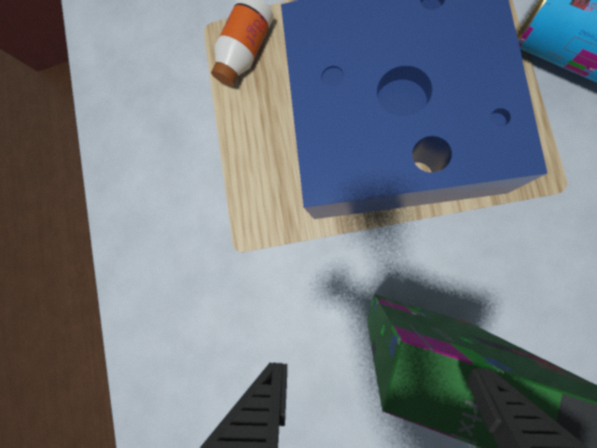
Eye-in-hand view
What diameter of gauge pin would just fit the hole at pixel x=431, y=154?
0.034 m
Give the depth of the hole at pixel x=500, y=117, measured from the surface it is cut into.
0.010 m
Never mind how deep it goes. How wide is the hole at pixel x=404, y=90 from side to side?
0.050 m
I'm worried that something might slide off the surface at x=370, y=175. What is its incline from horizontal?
0°
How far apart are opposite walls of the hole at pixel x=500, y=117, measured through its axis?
0.017 m
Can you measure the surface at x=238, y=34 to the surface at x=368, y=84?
0.177 m
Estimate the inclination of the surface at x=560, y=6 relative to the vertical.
57°
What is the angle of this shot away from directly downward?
12°
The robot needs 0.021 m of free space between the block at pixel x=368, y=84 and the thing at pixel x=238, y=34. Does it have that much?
yep
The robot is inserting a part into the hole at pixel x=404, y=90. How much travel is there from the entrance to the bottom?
0.024 m
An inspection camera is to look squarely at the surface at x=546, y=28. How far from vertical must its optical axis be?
62°
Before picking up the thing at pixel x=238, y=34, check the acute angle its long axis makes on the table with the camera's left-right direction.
65°
